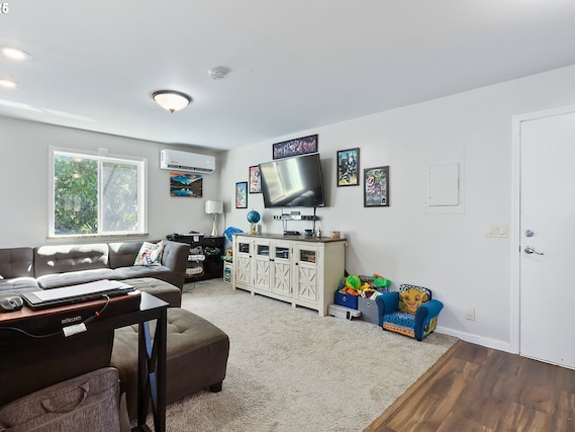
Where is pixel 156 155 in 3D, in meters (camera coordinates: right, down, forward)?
(-2.22, -1.02, 5.28)

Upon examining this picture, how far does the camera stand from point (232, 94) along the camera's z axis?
3136 millimetres

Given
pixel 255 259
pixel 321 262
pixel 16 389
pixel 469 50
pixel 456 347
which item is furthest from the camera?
pixel 255 259

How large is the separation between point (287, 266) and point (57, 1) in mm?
3257

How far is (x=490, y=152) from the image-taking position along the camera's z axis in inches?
113

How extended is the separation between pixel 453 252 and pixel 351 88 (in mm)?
1893

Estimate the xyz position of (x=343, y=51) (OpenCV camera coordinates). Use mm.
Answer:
(407, -1211, 2300)

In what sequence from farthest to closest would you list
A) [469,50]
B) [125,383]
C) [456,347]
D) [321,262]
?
1. [321,262]
2. [456,347]
3. [469,50]
4. [125,383]

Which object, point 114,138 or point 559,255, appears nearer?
point 559,255

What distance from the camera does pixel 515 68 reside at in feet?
8.36

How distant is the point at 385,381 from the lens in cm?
225

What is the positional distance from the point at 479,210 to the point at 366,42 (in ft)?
6.14

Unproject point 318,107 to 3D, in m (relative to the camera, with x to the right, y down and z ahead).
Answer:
(0.35, -1.22, 3.53)

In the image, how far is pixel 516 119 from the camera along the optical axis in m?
2.73

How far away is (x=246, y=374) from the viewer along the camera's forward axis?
2.33 m

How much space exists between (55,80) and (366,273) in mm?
3724

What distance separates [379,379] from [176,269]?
299cm

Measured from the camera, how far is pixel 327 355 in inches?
105

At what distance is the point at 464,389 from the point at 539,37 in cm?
244

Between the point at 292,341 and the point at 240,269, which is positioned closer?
the point at 292,341

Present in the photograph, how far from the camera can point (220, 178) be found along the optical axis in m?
6.08

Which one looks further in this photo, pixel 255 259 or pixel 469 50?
pixel 255 259

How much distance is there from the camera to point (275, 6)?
5.92ft
